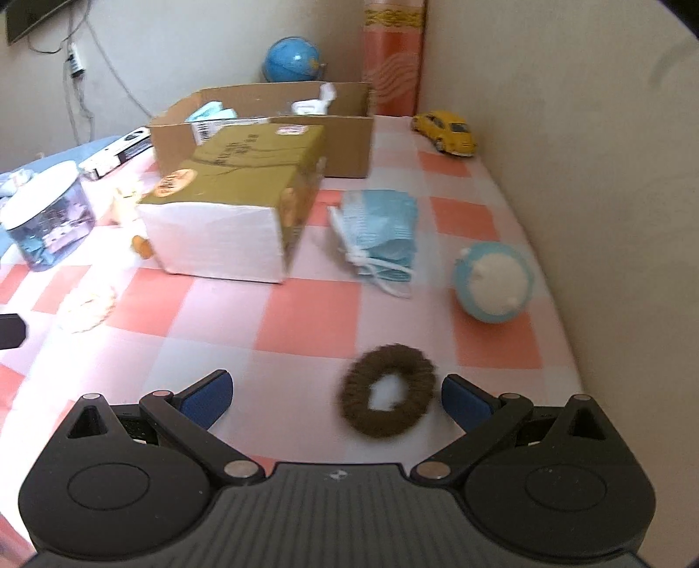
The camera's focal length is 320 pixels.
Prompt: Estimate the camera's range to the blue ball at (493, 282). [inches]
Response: 6.1in

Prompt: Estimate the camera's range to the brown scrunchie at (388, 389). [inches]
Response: 6.1in

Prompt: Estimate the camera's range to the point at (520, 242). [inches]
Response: 9.4in

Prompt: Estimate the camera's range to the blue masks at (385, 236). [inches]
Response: 7.4in

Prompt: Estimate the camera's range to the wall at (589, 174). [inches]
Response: 6.2in

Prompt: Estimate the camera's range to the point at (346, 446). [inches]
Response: 5.4in

